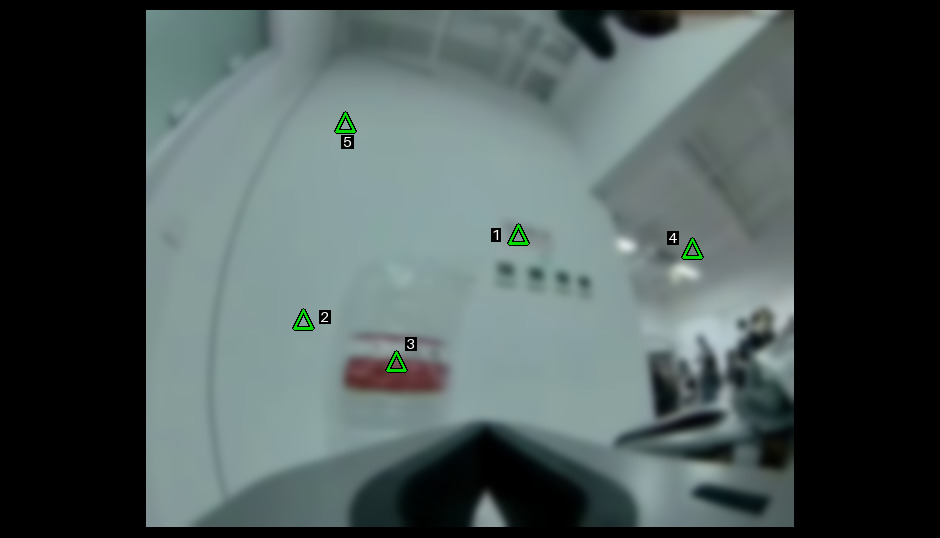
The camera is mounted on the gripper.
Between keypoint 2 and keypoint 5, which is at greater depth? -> Keypoint 5 sits farther back.
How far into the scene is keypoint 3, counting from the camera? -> The camera is 39.8 cm from keypoint 3.
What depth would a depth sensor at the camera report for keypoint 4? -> 416.0 cm, roughly.
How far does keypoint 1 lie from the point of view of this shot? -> Somewhere near 103.5 cm.
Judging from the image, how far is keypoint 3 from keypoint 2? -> ~40.9 cm
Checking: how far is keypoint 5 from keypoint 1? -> That's roughly 100.6 cm.
